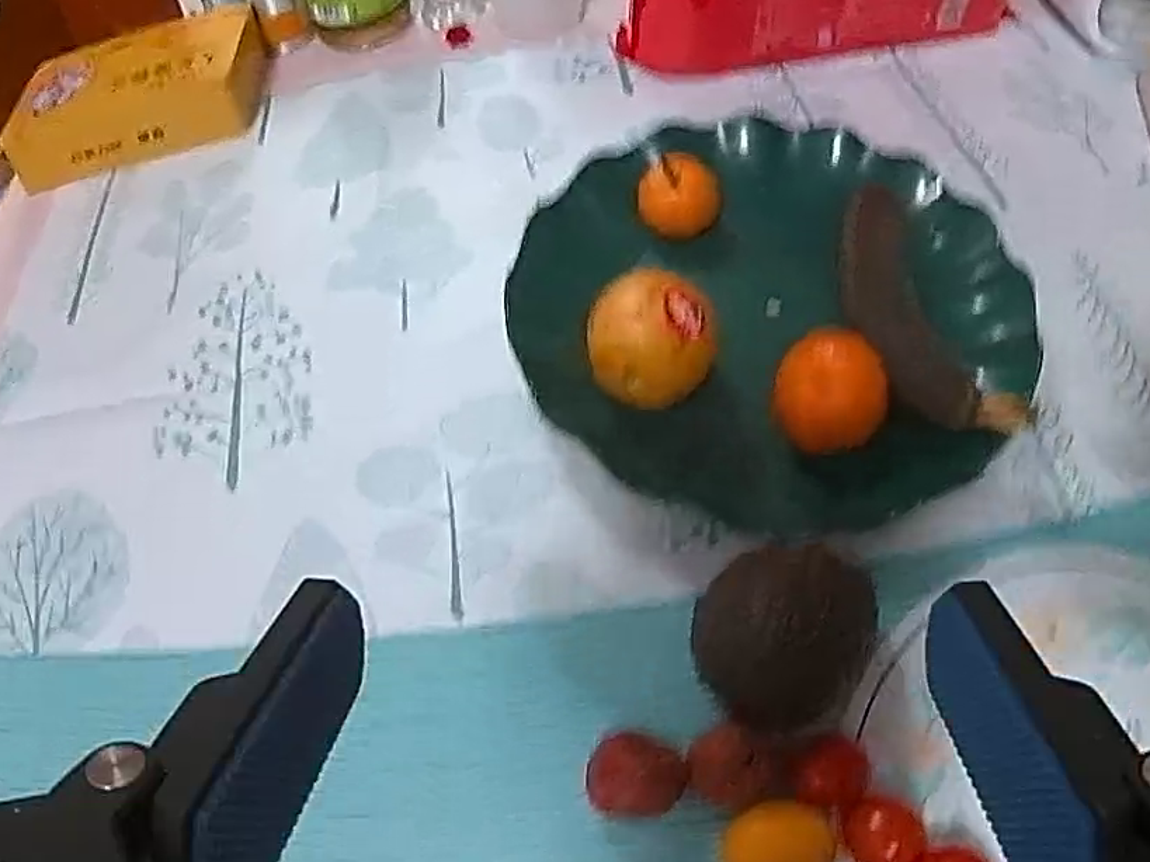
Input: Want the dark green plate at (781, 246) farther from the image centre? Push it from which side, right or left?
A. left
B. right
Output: A. left
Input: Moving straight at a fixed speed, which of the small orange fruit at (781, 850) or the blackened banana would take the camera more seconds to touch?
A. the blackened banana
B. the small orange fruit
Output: A. the blackened banana
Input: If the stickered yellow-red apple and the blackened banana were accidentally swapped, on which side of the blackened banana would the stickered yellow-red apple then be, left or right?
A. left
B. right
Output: B. right
